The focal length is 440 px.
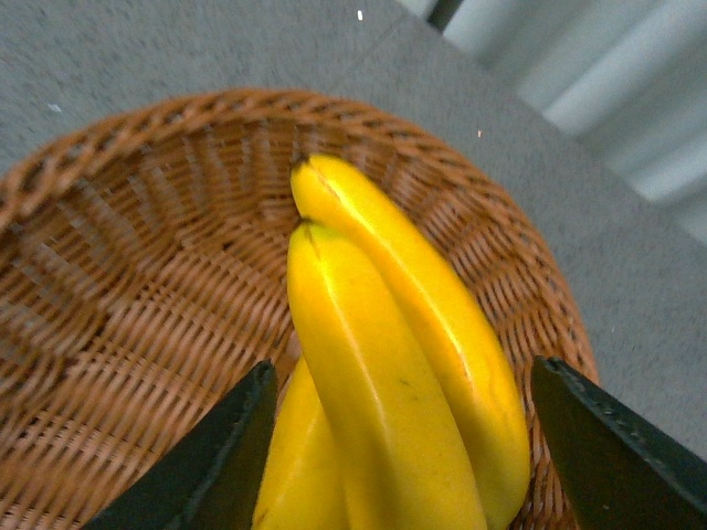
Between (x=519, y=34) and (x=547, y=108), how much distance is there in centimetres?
7.1

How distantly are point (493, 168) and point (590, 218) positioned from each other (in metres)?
0.099

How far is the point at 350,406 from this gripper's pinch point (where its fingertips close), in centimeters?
4.5

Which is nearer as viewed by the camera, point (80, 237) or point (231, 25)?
point (80, 237)

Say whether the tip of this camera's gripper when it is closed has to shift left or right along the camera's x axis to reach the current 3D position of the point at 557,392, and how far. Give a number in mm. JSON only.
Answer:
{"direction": "right", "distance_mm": 33}

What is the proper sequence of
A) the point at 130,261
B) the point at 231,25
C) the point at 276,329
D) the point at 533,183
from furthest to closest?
the point at 533,183 → the point at 231,25 → the point at 276,329 → the point at 130,261

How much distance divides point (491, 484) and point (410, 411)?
6.7cm

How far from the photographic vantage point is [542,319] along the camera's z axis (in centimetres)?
21.6

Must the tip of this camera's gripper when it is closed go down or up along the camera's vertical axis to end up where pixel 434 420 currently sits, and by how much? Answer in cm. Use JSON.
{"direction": "down", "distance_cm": 2.6}

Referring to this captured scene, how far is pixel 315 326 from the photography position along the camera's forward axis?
5.82 inches

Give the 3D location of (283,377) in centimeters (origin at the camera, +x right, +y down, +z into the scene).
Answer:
(-3.3, 5.1, 20.8)

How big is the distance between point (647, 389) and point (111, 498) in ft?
1.097

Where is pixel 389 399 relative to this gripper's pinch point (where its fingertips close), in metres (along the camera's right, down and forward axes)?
(0.003, 0.018, 0.037)

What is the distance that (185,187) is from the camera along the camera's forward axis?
197 mm

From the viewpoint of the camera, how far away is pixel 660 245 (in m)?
0.387

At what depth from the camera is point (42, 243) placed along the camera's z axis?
15.6cm

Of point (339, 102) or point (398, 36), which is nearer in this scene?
point (339, 102)

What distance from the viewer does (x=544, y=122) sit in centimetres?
39.3

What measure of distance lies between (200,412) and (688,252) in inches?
17.20

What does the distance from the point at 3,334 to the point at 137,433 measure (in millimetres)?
61

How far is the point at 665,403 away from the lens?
0.311m

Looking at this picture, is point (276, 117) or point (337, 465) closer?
point (337, 465)

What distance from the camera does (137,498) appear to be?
0.199 ft

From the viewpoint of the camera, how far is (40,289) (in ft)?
0.527

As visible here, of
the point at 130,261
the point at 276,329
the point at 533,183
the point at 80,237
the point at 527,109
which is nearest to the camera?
the point at 80,237

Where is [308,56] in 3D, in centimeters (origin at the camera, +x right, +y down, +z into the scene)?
(-3.2, -15.0, 30.8)

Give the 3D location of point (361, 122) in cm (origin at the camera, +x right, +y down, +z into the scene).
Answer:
(0.4, -7.1, 21.1)
